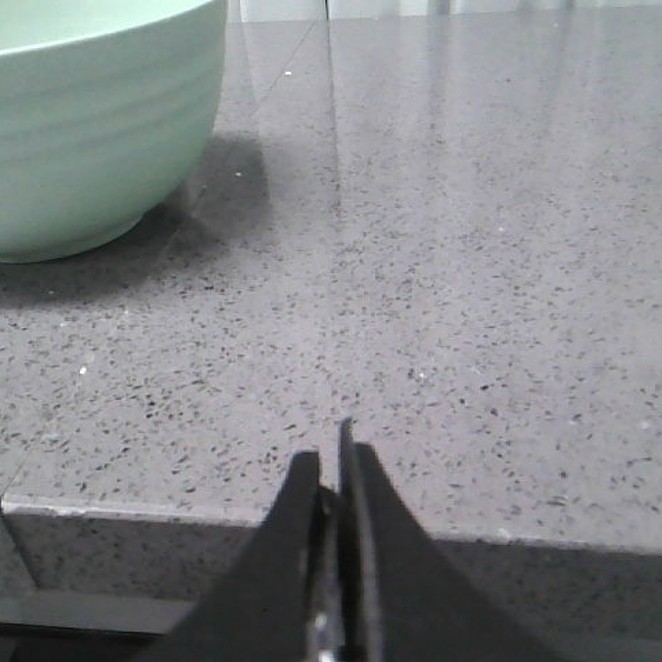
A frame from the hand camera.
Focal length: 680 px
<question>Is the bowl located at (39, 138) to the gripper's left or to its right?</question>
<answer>left</answer>
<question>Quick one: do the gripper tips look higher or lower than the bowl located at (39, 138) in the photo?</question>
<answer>Lower.</answer>
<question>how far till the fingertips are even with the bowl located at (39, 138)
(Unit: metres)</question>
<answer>Roughly 0.137 metres.</answer>
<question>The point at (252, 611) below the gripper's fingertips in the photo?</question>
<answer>Yes.</answer>
